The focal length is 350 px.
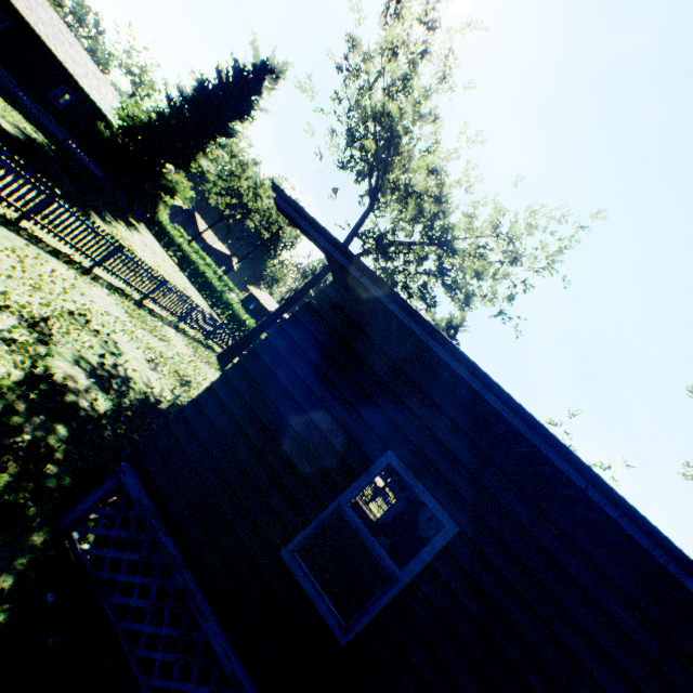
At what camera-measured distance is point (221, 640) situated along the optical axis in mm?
3412

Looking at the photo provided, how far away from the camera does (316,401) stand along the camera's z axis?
415 centimetres

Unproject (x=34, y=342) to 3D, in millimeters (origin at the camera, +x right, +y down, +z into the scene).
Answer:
(-5674, -69, 6293)

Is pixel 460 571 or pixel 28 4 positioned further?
pixel 28 4

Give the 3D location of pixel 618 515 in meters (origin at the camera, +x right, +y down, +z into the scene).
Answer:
(1.85, 1.15, 2.35)

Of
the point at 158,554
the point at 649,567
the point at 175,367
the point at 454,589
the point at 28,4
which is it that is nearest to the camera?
the point at 649,567

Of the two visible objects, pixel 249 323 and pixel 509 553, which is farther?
pixel 249 323

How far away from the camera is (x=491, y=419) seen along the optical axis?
3.43 metres

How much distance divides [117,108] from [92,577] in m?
37.2

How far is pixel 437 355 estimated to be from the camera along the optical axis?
9.54 ft

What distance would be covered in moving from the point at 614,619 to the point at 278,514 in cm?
329

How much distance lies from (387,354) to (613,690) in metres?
3.60

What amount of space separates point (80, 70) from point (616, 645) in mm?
41556

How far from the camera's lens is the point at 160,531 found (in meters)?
3.82

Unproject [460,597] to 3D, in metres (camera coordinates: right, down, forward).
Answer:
(1.10, 2.42, 3.34)

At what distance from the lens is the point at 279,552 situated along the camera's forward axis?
12.1ft

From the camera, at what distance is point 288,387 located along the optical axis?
425 centimetres

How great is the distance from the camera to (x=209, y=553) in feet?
12.4

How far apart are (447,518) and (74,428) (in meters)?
5.80

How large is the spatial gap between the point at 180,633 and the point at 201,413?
7.52 ft

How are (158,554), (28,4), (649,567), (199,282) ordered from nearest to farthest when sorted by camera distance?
(649,567)
(158,554)
(28,4)
(199,282)

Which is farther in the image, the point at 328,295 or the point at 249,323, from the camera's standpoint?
the point at 249,323

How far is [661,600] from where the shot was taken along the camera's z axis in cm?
313
